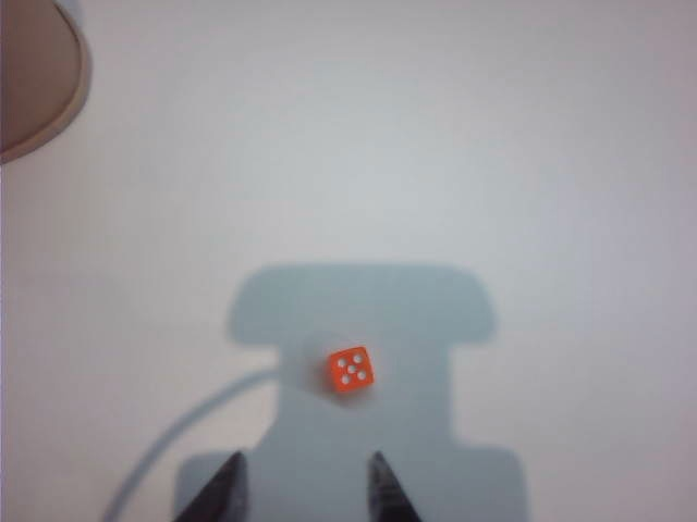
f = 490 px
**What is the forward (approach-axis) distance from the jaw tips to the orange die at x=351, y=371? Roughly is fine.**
2 in.

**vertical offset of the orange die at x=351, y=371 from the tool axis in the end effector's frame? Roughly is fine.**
1 in down.

